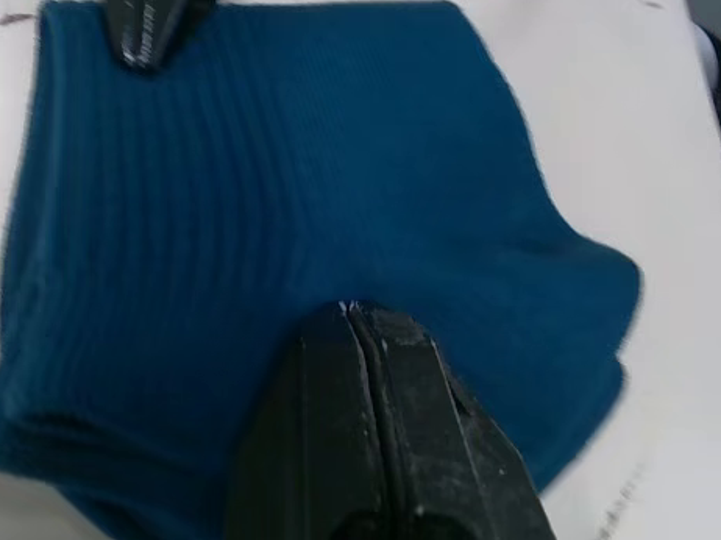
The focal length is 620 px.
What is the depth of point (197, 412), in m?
0.084
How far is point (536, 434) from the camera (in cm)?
9.9
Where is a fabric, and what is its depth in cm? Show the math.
Position in the image: (323, 153)
Edges: (0, 283), (637, 283)
Size in pixels = 637 - 0 = 637 px
Real size ≈ 10.8 cm
Distance = focal length * real size / size in pixels = 620 * 10.8 / 637 = 10.5 cm
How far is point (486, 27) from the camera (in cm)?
14.0
